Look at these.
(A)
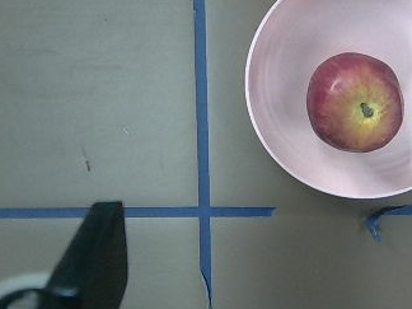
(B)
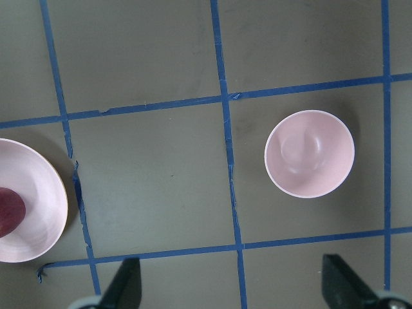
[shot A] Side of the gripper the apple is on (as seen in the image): right
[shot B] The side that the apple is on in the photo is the left.
